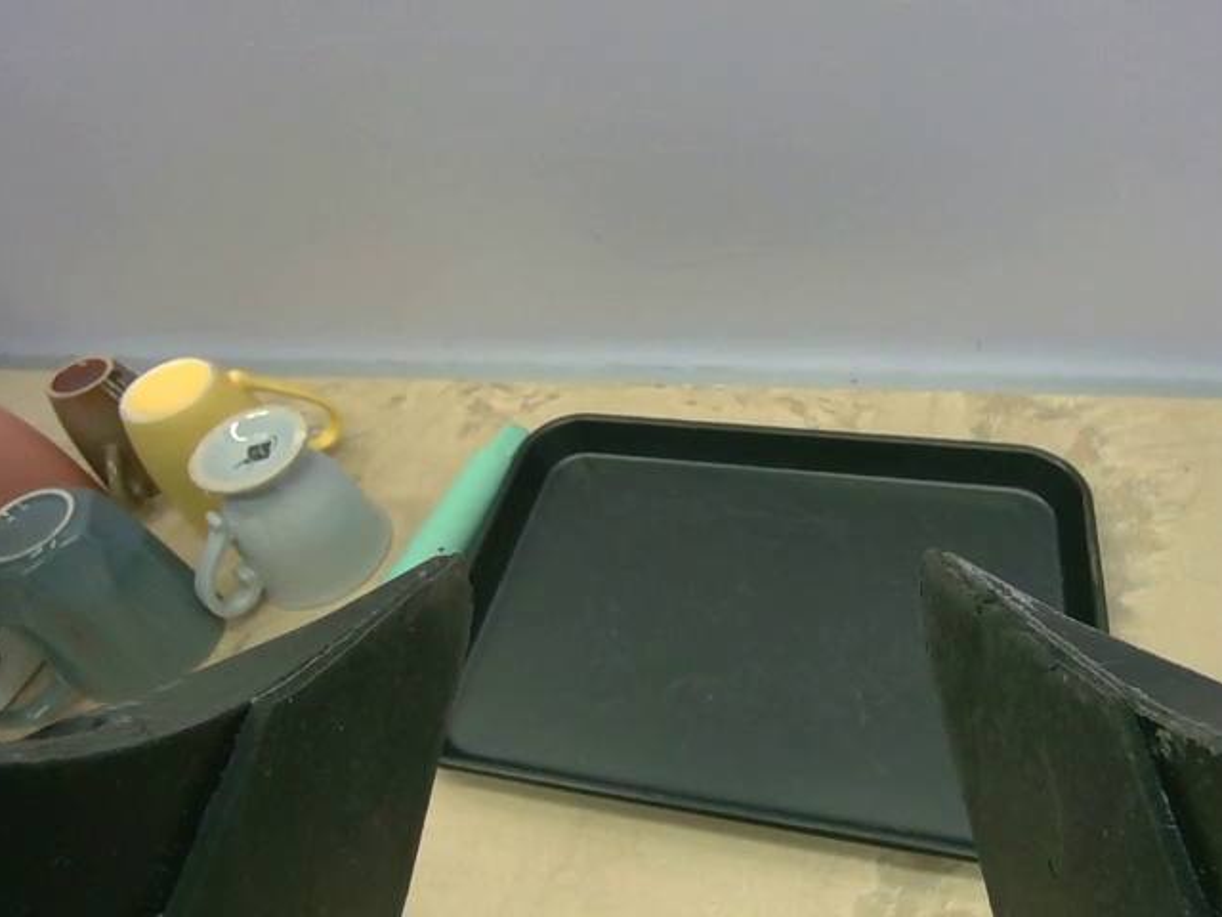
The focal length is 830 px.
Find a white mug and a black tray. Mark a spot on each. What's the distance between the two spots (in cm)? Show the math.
White mug: at (302, 524), depth ≈ 46.1 cm
Black tray: at (695, 677), depth ≈ 43.2 cm
Difference in the image plane ≈ 23.3 cm
Depth difference = 46.1 − 43.2 = 2.9 cm
Total distance = √(difference in the image plane² + depth difference²) = √(23.3² + 2.9²) = 23.5 cm
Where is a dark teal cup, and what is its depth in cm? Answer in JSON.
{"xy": [83, 583], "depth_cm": 40.7}
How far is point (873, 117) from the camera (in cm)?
47.1
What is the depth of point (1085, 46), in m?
0.425
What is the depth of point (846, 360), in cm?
59.5
